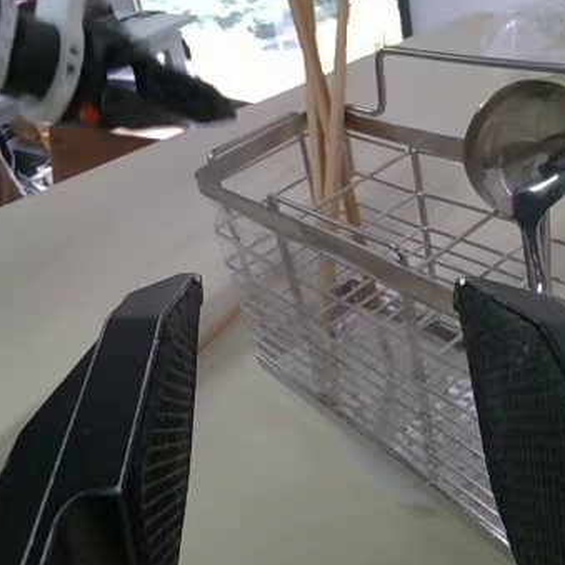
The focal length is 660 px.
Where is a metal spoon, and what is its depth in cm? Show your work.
Pixel: (527, 154)
Edge pixels: (463, 164), (564, 192)
Size in the image = √((564 − 463)² + (192 − 164)²) = 105 px
Physical size ≈ 3.9 cm
Distance from the camera = focal length × physical size / size in the image = 660 × 3.9 / 105 = 24.5 cm
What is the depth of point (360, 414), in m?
0.33
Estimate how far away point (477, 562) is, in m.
0.27
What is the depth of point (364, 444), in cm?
32.9
